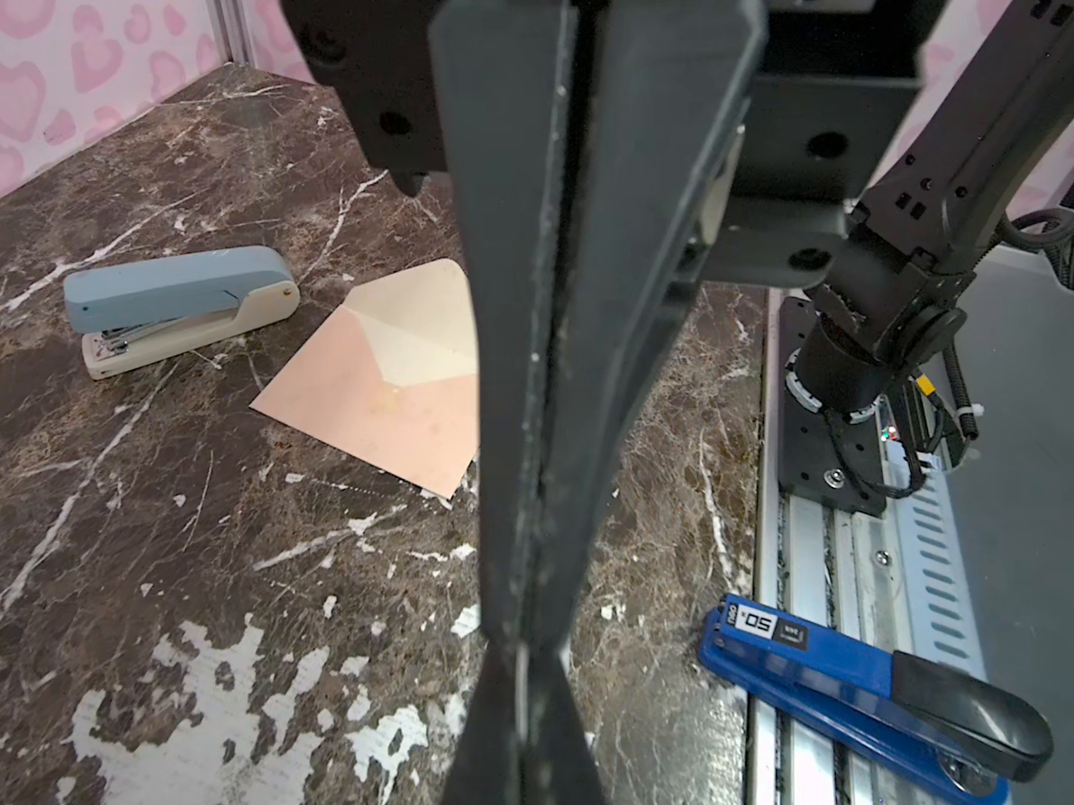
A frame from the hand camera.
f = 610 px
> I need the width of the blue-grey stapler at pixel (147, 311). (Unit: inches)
2.6 inches
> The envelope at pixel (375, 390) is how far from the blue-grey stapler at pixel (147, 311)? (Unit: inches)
6.5 inches
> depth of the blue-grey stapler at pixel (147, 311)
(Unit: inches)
16.7 inches
